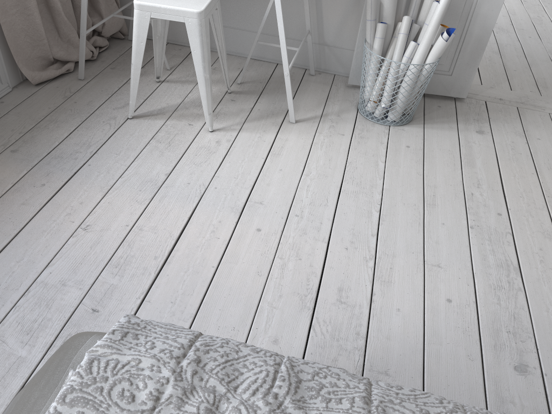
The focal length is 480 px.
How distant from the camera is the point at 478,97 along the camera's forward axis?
2.75 meters

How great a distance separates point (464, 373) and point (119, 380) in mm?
1090

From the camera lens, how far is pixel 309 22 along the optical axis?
2593mm

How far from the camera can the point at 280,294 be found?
1.55m

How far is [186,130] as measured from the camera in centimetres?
222

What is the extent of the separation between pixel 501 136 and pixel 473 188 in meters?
0.54

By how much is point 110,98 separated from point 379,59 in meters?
1.32

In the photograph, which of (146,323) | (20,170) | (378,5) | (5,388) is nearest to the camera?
(146,323)

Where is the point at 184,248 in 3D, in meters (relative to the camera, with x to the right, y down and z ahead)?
(-0.32, 0.15, 1.67)

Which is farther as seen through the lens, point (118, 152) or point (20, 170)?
point (118, 152)

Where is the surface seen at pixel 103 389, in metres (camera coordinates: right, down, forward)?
(-0.24, 0.25, 0.65)

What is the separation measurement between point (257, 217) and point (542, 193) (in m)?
1.27

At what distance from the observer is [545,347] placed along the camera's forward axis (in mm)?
1489

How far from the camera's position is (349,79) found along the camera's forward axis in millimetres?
2661

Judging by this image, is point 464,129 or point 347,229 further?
point 464,129

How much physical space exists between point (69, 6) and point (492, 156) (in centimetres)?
223

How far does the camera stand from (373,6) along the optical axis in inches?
88.0

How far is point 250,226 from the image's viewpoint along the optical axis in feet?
5.82

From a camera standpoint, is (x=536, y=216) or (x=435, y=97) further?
(x=435, y=97)

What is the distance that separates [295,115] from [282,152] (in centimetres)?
34

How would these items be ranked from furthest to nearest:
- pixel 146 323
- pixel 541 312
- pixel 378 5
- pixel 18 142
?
1. pixel 378 5
2. pixel 18 142
3. pixel 541 312
4. pixel 146 323

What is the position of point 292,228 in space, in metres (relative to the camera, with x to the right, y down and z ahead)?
(0.06, 0.09, 1.79)

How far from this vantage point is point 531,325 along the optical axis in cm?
155
